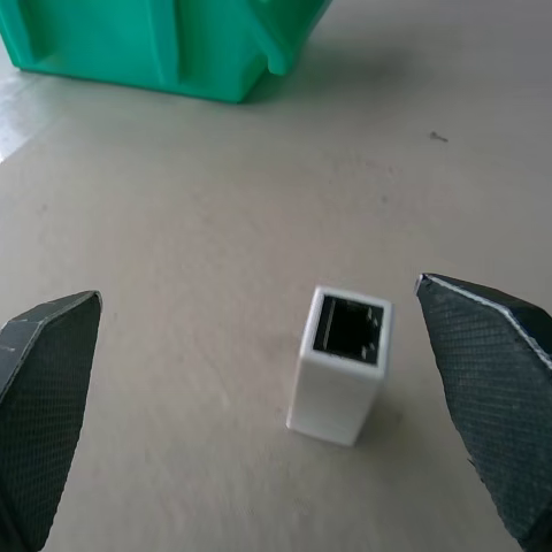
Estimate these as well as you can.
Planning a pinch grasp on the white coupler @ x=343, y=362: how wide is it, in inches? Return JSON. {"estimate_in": 0.7}
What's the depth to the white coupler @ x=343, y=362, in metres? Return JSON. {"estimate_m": 0.090}
